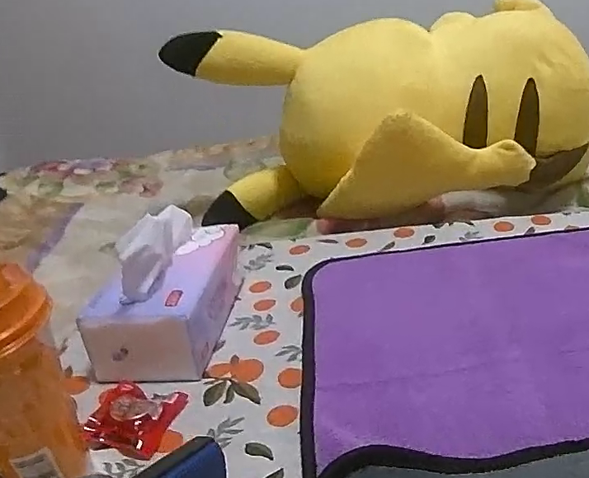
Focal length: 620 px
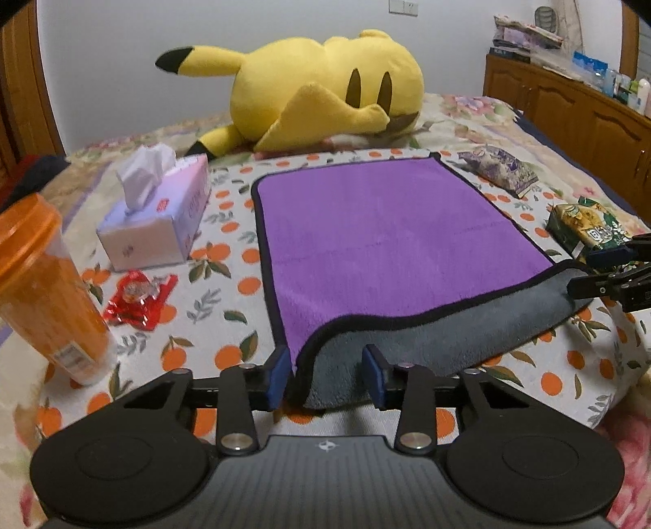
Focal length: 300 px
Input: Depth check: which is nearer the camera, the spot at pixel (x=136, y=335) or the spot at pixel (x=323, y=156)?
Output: The spot at pixel (x=136, y=335), it seems.
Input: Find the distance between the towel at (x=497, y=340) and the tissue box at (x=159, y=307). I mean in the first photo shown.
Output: Somewhere around 23.9 cm.
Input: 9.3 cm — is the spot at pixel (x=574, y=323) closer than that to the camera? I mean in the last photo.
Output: no
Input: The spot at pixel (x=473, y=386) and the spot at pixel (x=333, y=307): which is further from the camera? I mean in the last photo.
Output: I think the spot at pixel (x=333, y=307).
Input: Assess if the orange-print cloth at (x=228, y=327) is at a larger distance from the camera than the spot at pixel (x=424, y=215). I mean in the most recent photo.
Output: no
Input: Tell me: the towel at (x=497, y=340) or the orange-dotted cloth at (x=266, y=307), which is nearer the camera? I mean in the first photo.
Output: Closer: the towel
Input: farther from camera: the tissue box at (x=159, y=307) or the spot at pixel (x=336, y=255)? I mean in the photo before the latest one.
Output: The spot at pixel (x=336, y=255).
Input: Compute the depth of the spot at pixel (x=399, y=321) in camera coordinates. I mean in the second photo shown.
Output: I'd estimate 20.1 cm.
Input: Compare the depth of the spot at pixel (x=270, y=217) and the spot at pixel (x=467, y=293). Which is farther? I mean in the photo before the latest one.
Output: The spot at pixel (x=270, y=217).
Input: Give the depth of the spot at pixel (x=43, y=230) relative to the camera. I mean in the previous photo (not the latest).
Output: 77.4 cm from the camera.
